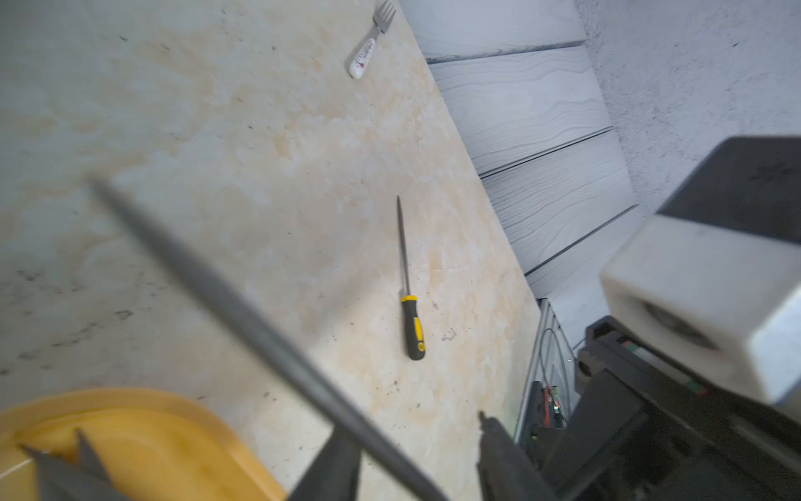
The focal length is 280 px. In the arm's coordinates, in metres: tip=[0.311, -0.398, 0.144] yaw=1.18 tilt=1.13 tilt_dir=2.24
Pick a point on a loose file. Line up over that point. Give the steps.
Loose file: at (412, 325)
Where the gripper would land: (263, 411)
Gap right in the picture ≈ 0.127 m
Gap up in the picture ≈ 0.069 m
Picture right, in the arm's axes = (cos(yaw), sin(yaw)) = (cos(1.18), sin(1.18)) = (0.381, 0.925)
Picture up, in the arm's axes = (-sin(yaw), cos(yaw)) = (-0.925, 0.381)
Move = gap right × picture right + gap up × picture up = 0.127 × (0.381, 0.925) + 0.069 × (-0.925, 0.381) = (-0.015, 0.144) m
New position = tip + move = (0.311, -0.398) + (-0.015, 0.144) = (0.296, -0.254) m
Distance to move = √((-0.015)² + 0.144²) = 0.145 m
Lined up before moving (within 0.02 m)? 0.145 ≥ 0.02, so no
